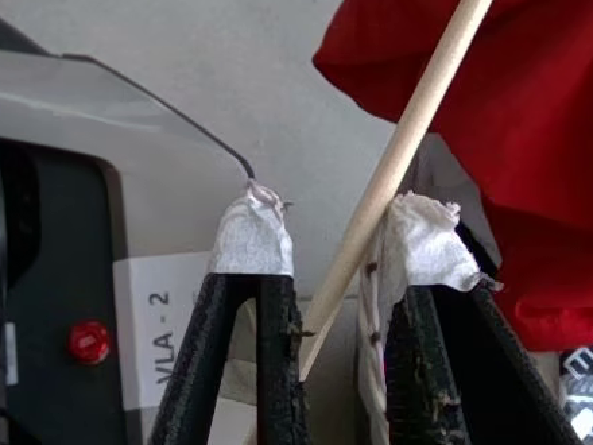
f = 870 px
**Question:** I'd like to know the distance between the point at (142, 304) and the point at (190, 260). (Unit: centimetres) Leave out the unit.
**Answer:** 4.5

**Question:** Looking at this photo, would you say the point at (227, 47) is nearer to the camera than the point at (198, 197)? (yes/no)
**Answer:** no

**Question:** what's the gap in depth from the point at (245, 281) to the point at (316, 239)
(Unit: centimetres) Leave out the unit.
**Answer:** 80.1

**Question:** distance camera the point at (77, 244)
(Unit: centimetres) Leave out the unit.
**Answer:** 60.3

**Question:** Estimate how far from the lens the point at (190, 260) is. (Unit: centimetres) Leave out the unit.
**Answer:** 60.5

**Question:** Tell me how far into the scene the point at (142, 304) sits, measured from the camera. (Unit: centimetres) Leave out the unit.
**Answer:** 58.9

